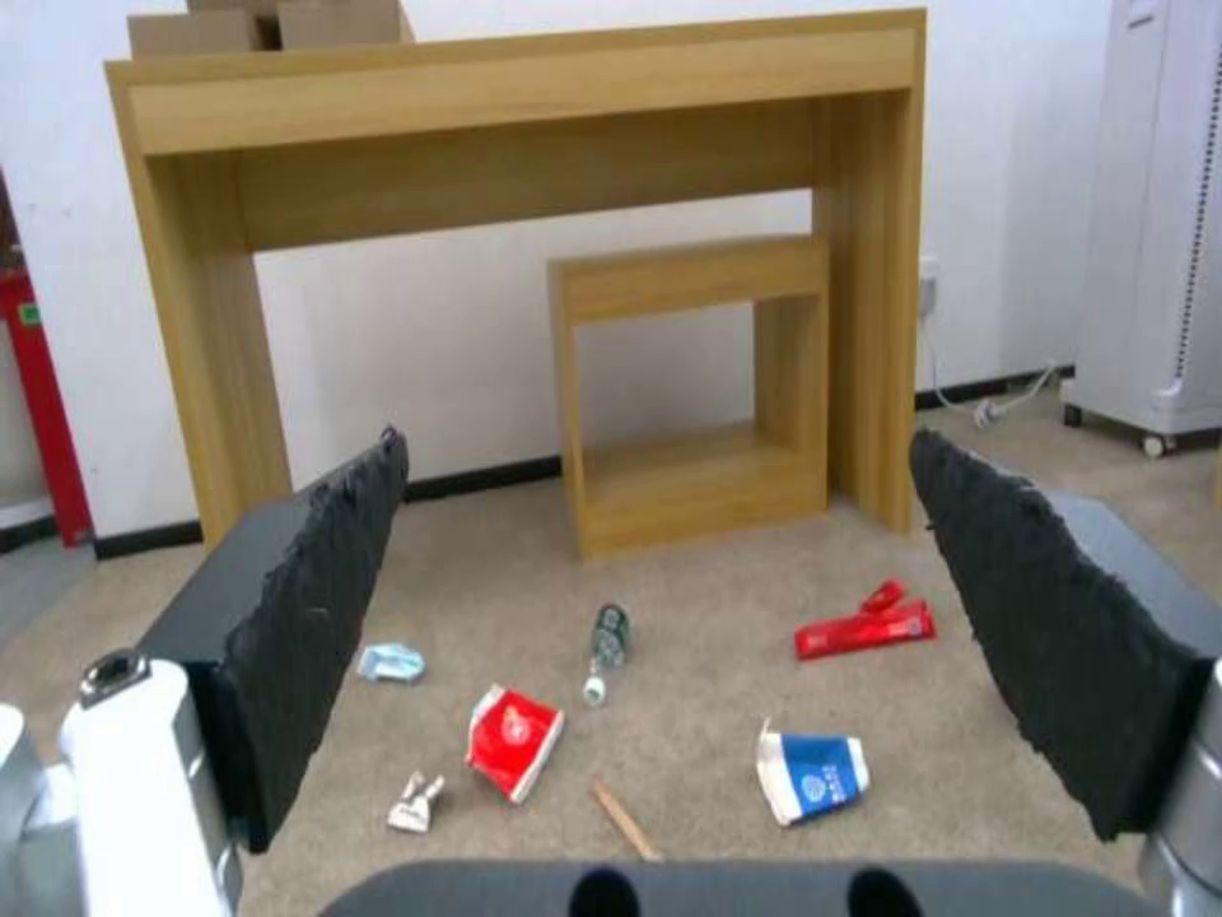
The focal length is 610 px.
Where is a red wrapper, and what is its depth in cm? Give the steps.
Pixel: (516, 730)
Opposite edges: (470, 725), (545, 760)
Size in pixels = sqrt((545 - 470)^2 + (760 - 725)^2) = 83 px
Actual size ≈ 10.6 cm
Distance = focal length * actual size / size in pixels = 610 * 10.6 / 83 = 77.9 cm
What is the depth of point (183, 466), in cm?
158.6
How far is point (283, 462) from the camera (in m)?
1.370
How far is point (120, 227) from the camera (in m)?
1.469
